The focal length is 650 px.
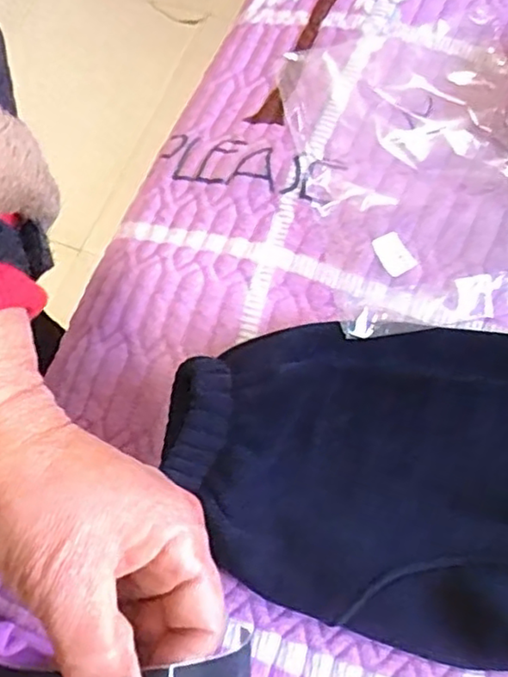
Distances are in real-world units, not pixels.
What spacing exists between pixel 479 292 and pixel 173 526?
0.282 meters

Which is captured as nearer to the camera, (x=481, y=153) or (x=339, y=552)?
(x=339, y=552)

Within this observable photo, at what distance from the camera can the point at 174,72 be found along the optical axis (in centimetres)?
146.0

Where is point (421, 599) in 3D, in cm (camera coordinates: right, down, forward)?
(10.1, 15.7, 39.8)

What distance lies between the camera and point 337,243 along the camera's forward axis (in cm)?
48.1

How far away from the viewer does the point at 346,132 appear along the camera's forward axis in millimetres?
502

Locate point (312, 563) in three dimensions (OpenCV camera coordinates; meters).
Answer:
(0.036, 0.136, 0.401)

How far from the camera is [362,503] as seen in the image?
0.419 m

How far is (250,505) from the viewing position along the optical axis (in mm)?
399

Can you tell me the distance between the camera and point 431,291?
437 millimetres

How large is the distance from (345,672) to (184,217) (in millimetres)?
345

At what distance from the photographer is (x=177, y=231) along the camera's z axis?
20.54 inches

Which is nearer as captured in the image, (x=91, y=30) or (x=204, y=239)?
(x=204, y=239)

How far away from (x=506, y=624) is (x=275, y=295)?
256 mm

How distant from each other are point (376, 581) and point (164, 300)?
0.240 meters

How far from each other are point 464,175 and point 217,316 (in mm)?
213

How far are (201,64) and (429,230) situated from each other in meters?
1.118

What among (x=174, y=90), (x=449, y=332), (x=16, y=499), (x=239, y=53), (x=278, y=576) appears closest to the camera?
(x=16, y=499)

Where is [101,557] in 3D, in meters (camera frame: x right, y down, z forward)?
(-0.049, 0.070, 0.214)

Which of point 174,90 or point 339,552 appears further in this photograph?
point 174,90

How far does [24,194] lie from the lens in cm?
25.0

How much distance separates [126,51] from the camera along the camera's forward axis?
1483mm

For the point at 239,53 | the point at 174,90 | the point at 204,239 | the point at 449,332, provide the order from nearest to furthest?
1. the point at 449,332
2. the point at 204,239
3. the point at 239,53
4. the point at 174,90
